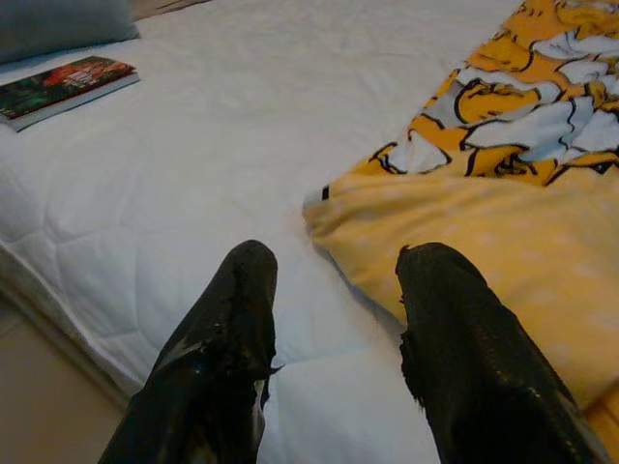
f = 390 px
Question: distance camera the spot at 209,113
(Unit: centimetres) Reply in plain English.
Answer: In camera coordinates, the spot at 209,113 has a depth of 54.1 cm.

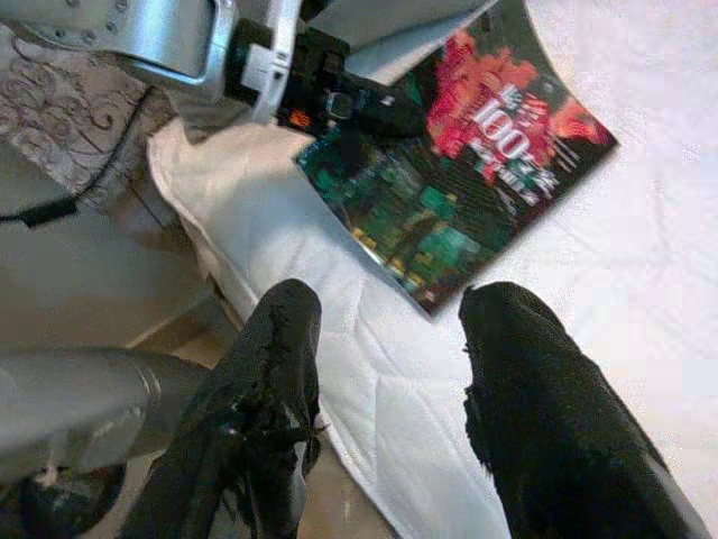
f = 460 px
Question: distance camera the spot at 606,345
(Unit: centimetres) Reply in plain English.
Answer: In camera coordinates, the spot at 606,345 has a depth of 24.7 cm.

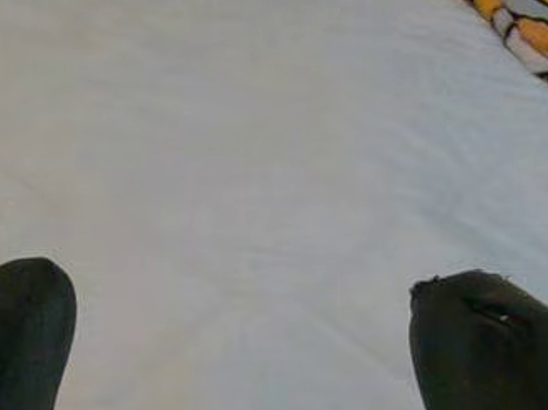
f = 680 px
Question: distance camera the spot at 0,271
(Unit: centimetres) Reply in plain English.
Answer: In camera coordinates, the spot at 0,271 has a depth of 9.2 cm.

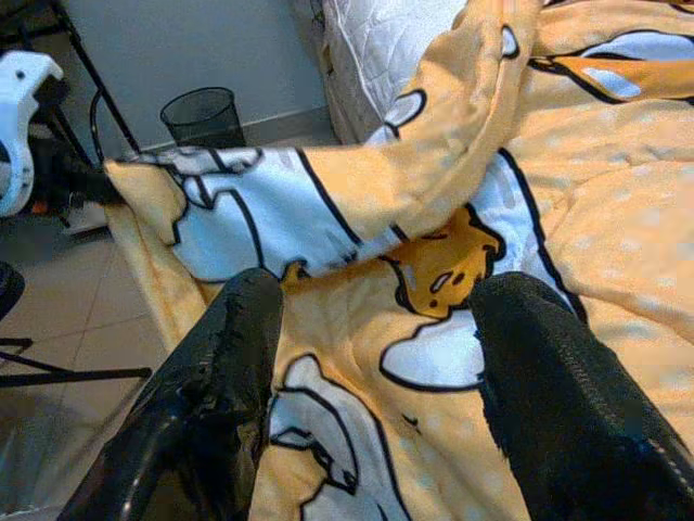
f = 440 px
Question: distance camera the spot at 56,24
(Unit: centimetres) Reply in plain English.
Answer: In camera coordinates, the spot at 56,24 has a depth of 108.1 cm.

